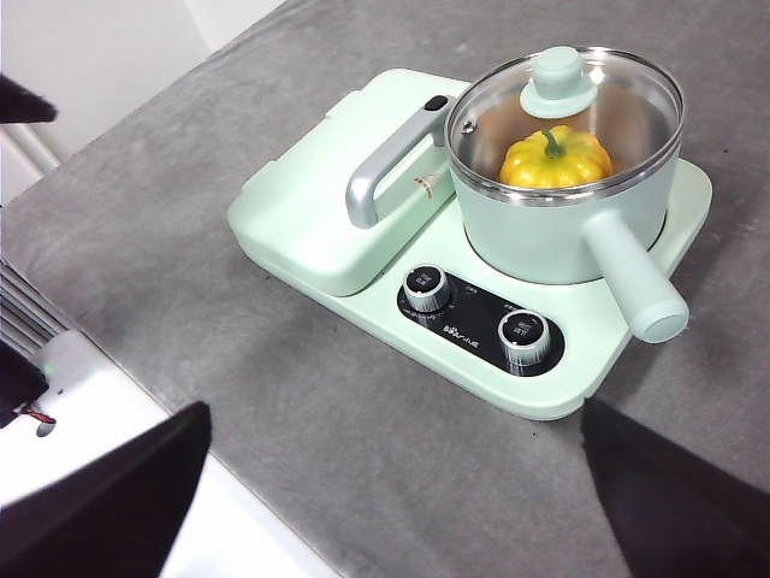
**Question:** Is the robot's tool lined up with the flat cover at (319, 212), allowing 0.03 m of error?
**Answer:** No

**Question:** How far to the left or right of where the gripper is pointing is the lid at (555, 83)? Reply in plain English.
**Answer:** Best guess: 0.098 m right.

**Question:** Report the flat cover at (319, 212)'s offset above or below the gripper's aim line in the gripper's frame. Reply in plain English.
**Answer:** You'd move 0.035 m down.

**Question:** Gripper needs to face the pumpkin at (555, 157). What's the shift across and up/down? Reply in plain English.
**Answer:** Roughly 0.119 m right and 0.016 m up.

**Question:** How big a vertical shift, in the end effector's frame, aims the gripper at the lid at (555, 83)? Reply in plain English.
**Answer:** Target offset 0.068 m up.

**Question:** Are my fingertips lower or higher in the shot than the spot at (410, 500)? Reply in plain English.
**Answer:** In the shot, the fingertips appear higher than the spot at (410, 500).

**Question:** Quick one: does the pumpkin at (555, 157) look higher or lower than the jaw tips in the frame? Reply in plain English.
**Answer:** In the frame, the pumpkin at (555, 157) appears higher than the jaw tips.

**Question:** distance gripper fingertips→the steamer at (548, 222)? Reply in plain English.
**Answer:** 0.254 m in a straight line.

